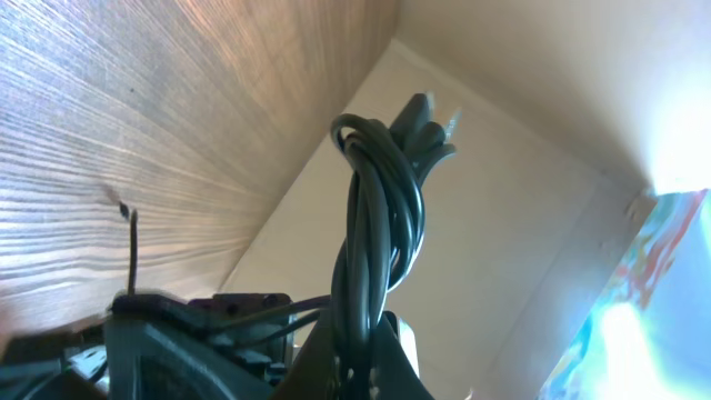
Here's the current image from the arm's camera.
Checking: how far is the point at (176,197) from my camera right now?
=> About 42.9 cm
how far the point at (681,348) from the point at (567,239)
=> About 230.2 cm
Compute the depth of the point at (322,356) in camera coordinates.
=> About 6.8 cm
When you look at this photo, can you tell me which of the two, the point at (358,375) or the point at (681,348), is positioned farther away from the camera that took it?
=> The point at (681,348)
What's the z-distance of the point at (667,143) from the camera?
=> About 68.2 cm
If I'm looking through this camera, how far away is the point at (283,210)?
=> About 89.7 cm
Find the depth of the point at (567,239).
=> About 89.1 cm
